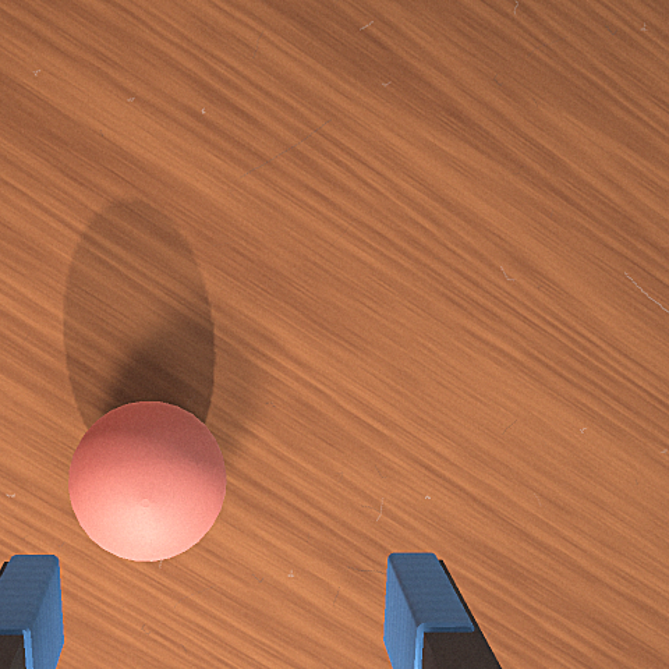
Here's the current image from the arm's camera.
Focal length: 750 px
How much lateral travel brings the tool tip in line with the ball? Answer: 0.025 m to the left.
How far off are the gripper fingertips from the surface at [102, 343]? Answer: Around 0.158 m.
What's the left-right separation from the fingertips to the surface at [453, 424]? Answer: 0.095 m to the right.
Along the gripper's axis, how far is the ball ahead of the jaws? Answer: Around 0.090 m.
